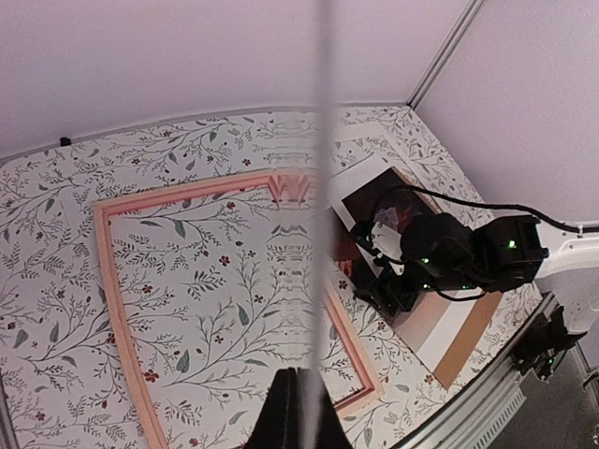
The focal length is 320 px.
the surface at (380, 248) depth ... 18.2 in
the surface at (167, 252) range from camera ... 18.2 in
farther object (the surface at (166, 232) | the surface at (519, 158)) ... the surface at (519, 158)
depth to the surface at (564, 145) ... 22.9 in
